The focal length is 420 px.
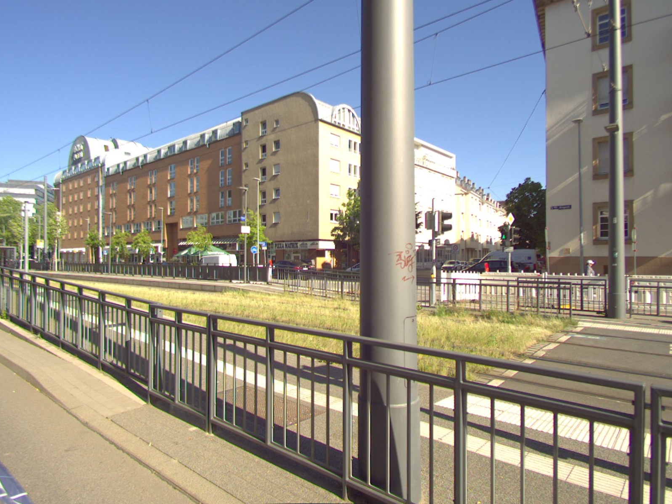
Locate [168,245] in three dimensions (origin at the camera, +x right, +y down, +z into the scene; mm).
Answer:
(-26871, -925, 66013)

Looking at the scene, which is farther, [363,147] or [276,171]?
[276,171]

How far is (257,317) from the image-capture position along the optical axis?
1089 centimetres

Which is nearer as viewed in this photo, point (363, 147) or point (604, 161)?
point (363, 147)

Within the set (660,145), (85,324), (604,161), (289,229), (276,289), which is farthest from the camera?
(289,229)

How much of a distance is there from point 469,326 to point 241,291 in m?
10.3

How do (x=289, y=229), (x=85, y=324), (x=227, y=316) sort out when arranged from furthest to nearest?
(x=289, y=229)
(x=227, y=316)
(x=85, y=324)

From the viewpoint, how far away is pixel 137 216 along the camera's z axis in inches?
2826

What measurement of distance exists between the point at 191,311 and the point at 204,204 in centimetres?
4980

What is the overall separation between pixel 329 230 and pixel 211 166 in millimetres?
22499

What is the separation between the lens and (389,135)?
2414mm

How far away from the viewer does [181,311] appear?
11.9m

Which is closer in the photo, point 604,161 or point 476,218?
point 604,161

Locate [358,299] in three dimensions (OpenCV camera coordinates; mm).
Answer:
(813, 1750, 15983)

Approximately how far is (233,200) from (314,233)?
15.8 meters

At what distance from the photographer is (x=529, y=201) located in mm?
53416

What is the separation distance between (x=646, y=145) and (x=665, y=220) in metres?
3.45

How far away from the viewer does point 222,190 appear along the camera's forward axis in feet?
183

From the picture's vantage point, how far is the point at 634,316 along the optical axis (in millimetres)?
10978

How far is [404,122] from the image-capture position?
242 centimetres

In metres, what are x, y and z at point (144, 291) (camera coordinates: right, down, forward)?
(-9.14, 1.82, 19.55)

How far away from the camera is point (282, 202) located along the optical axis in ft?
156

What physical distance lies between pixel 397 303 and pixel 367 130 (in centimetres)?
1250
